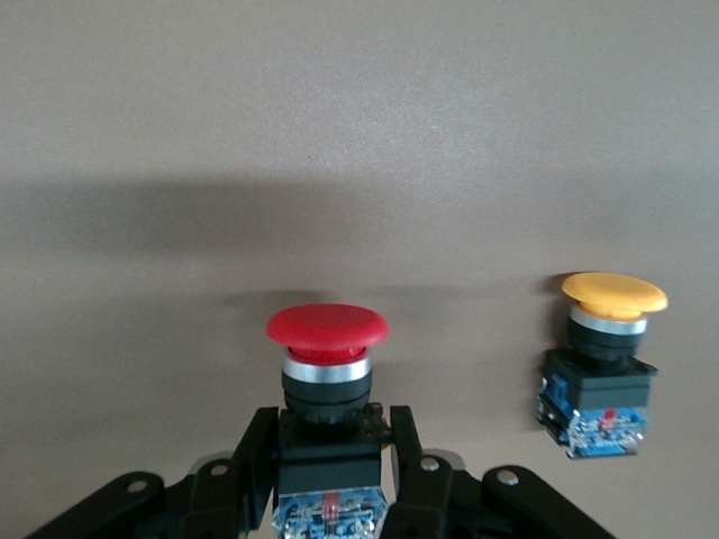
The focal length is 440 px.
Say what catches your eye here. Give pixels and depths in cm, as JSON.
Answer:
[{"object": "yellow-capped button", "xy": [602, 371], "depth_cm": 18.0}]

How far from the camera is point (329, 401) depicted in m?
0.13

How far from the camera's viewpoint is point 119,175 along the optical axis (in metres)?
0.17

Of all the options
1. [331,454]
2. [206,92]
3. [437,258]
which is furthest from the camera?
[437,258]

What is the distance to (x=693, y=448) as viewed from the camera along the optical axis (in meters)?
0.22

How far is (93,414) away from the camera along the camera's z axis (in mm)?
185

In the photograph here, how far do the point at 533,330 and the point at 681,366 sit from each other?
0.08 m

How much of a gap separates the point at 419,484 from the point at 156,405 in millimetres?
130

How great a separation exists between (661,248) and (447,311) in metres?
0.10

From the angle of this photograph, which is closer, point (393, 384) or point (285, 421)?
point (285, 421)

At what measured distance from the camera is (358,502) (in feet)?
0.44

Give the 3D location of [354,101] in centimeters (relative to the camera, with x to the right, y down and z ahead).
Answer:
(-0.3, -6.6, 16.8)

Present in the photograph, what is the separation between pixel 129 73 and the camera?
15.8 centimetres

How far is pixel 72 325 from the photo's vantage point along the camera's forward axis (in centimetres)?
17.6

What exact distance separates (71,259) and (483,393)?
0.18 metres

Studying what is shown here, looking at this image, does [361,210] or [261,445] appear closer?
[261,445]

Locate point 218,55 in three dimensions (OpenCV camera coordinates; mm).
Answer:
(-53, -80, 160)

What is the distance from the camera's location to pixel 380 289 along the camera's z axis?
0.19 meters
